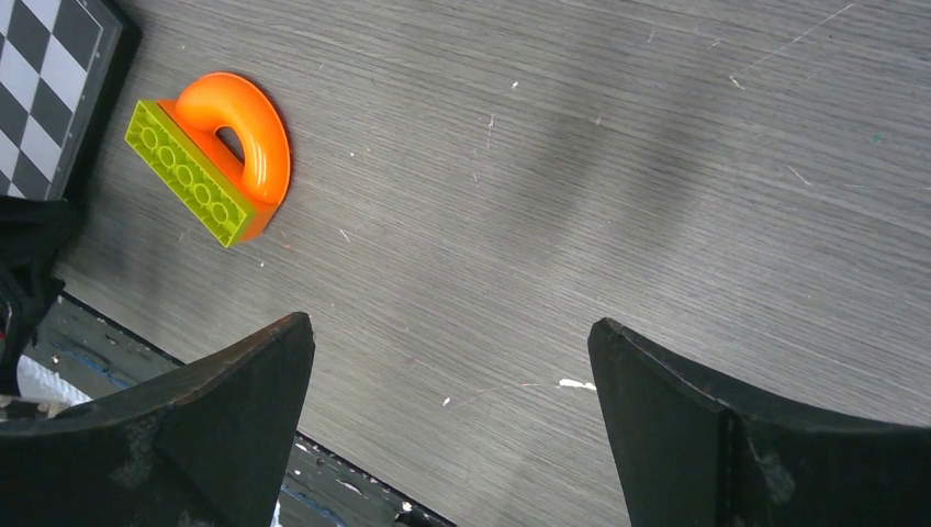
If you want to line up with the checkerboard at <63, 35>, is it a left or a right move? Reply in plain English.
Should be left.
